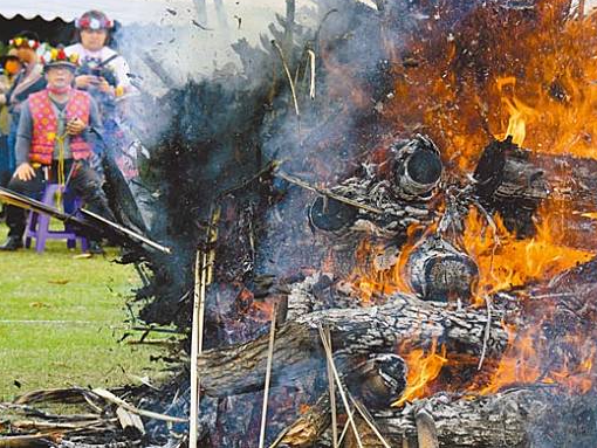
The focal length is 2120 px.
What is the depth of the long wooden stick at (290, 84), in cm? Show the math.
Edge pixels: (273, 39), (299, 116)
Actual size ≈ 31.0 cm
Size in the image = √((299 - 273)² + (116 - 39)²) = 81 px
Depth = focal length × actual size / size in the image = 2120 × 31.0 / 81 = 811.4 cm
